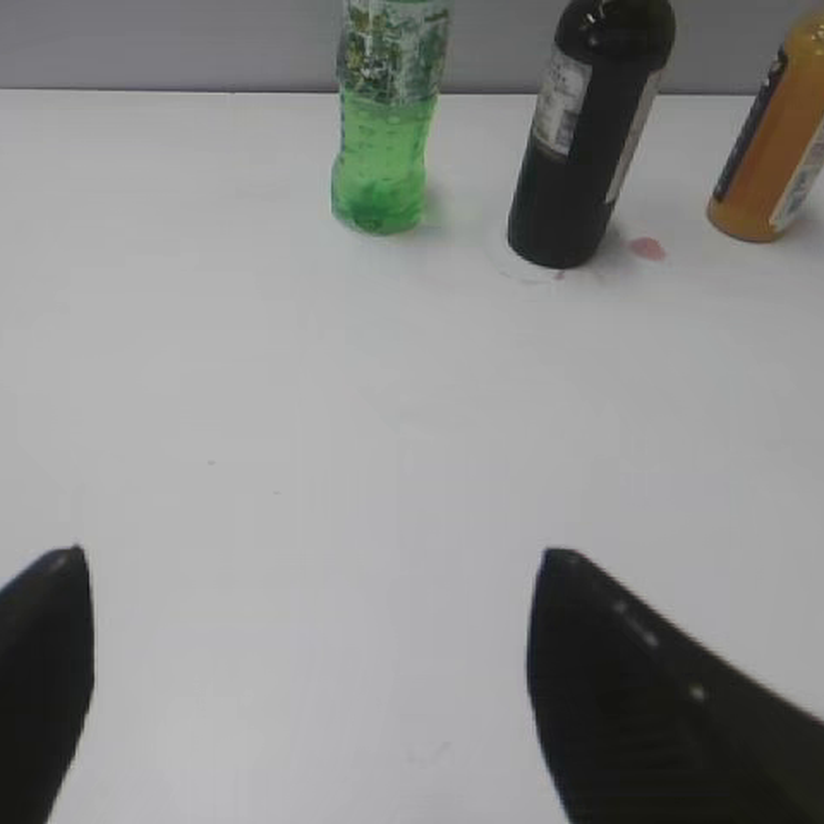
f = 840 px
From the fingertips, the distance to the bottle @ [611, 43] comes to 410 millimeters.
